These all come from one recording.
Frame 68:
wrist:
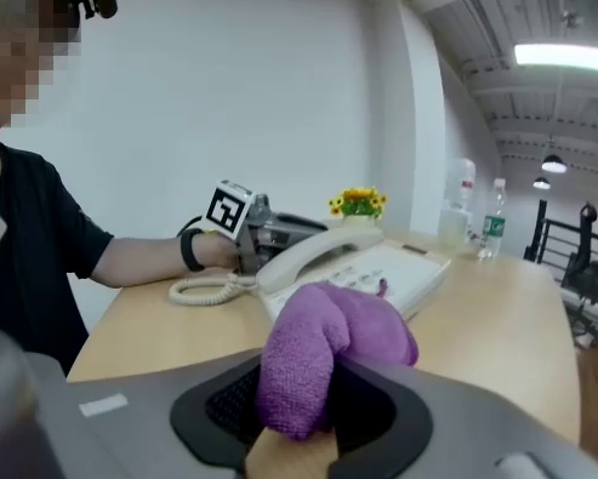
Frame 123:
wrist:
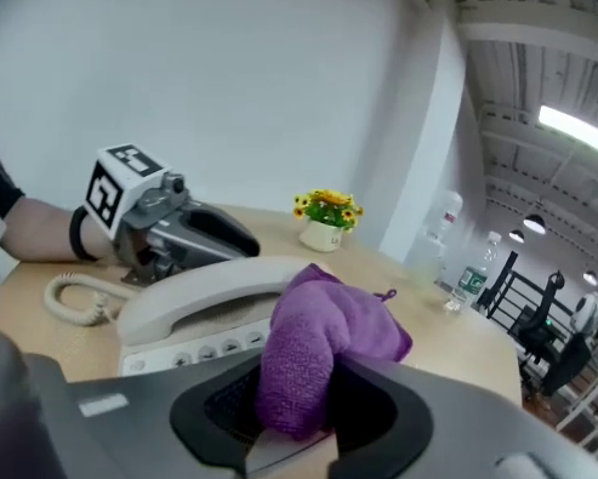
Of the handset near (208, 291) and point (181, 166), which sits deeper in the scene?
point (181, 166)
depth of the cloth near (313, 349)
7.2 centimeters
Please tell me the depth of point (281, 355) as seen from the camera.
7.0 centimeters
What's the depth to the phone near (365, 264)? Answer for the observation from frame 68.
22.8 centimeters
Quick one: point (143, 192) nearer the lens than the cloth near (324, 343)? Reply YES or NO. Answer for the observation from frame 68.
NO
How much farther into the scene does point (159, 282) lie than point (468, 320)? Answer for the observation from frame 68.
13.2 centimeters
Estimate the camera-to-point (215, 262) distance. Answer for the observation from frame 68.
30.9 centimeters
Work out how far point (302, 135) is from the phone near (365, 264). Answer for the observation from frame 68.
92.9 centimeters
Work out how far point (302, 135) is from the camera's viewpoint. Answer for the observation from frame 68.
93.7 centimeters
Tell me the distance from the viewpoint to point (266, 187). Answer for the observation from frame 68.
90.4 centimeters
